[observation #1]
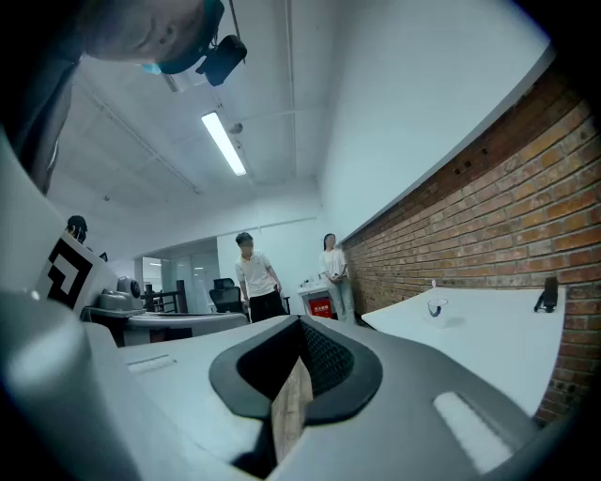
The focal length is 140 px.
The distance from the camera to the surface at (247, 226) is 295 cm.
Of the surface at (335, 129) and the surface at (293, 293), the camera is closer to the surface at (335, 129).
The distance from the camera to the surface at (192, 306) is 289 cm.
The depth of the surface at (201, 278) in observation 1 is 301 cm.
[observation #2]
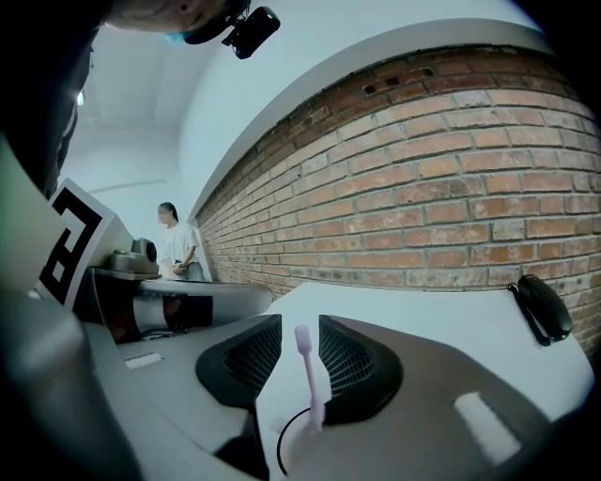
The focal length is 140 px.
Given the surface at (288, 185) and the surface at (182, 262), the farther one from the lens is the surface at (182, 262).
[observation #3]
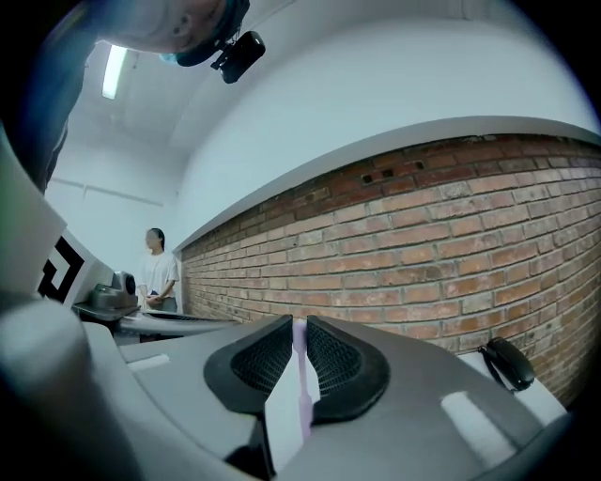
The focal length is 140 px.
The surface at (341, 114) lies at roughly 38 cm from the camera.
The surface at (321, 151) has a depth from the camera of 40 cm.
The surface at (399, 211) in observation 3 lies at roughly 38 cm from the camera.
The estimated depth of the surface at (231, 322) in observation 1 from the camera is 11 cm.
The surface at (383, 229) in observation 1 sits 127 cm from the camera.
